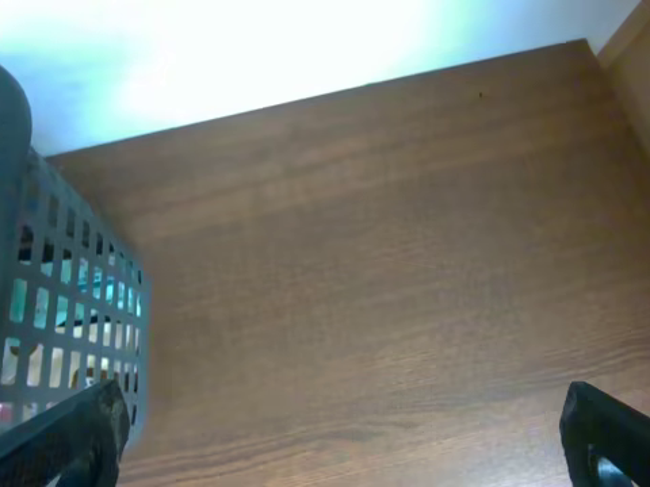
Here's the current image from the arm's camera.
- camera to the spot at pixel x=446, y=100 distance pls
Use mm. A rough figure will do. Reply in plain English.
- The spot at pixel x=446, y=100 sits about 574 mm away.
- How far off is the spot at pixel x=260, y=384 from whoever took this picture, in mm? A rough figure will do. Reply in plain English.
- I'd estimate 468 mm.
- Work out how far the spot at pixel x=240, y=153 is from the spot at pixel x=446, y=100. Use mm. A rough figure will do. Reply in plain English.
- It comes to 279 mm.
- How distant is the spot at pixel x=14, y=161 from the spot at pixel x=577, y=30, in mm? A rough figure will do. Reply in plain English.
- approx 660 mm
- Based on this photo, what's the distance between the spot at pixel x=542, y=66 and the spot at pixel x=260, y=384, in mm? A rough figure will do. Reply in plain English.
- 548 mm
